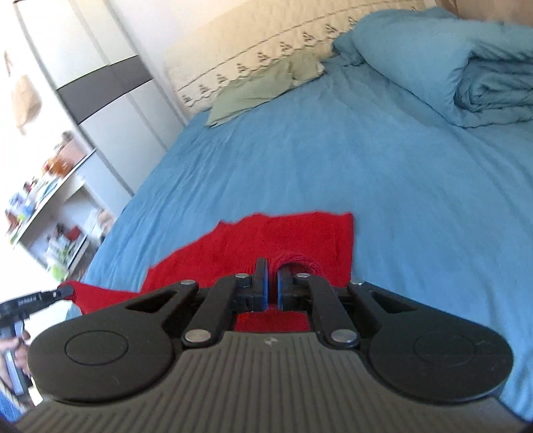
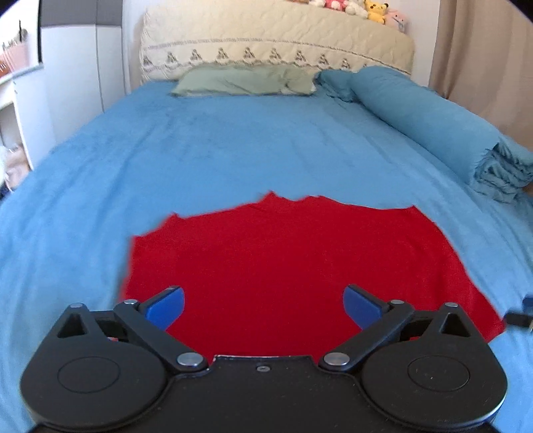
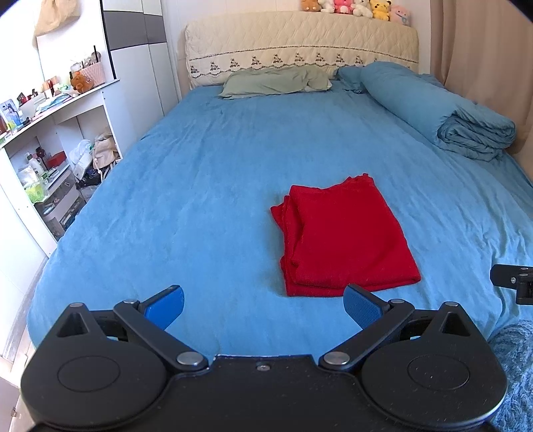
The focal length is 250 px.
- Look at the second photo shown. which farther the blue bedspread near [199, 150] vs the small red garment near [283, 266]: The blue bedspread
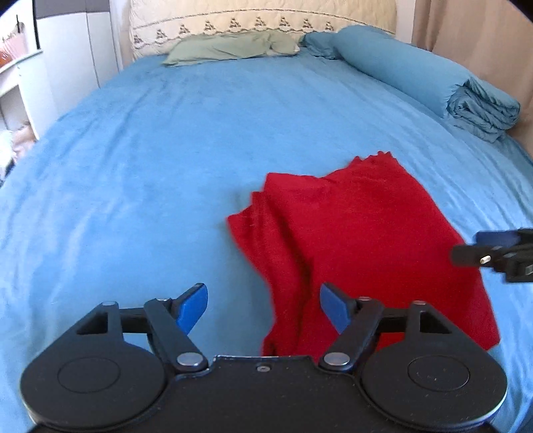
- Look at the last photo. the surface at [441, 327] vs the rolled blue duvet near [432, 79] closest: The surface at [441, 327]
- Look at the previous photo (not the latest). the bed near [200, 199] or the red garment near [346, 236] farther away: The bed
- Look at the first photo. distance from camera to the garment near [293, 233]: 43 cm
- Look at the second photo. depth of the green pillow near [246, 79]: 95 cm
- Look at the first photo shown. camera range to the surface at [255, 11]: 110 cm
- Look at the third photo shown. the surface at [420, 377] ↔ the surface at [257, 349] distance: 29 cm
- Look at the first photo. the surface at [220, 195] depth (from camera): 69 cm
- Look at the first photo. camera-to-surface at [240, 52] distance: 124 cm
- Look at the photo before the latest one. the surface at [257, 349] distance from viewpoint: 30 cm
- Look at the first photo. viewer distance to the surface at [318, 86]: 103 cm
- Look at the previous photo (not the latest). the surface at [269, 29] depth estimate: 132 cm
